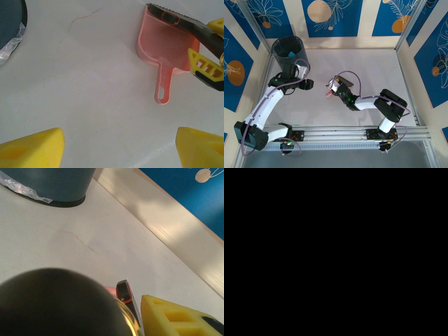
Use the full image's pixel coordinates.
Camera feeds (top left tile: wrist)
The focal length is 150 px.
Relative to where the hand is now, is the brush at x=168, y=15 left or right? Right
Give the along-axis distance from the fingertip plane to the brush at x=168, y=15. 23.4 centimetres
